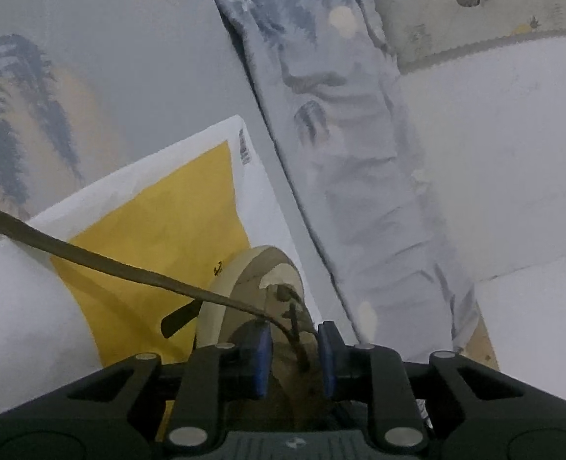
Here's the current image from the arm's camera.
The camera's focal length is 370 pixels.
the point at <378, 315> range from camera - 83.9 cm
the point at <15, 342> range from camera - 9.2 cm
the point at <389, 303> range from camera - 85.9 cm
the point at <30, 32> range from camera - 13.0 cm
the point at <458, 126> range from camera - 117.9 cm
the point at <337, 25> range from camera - 67.3 cm
